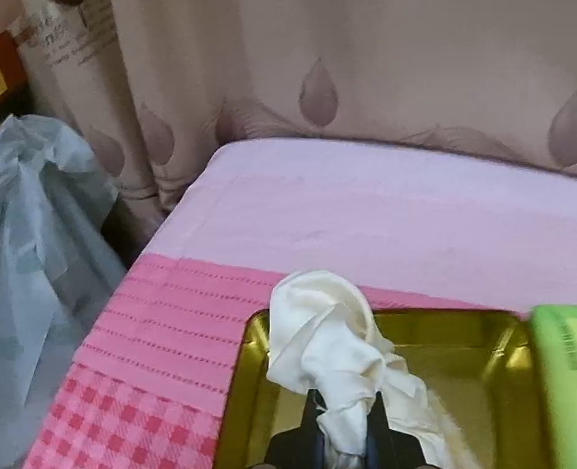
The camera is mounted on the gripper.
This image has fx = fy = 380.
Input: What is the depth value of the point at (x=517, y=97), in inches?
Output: About 12.6 in
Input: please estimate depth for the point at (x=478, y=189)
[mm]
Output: About 352 mm
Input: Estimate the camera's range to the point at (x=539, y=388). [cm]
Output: About 15.7 cm
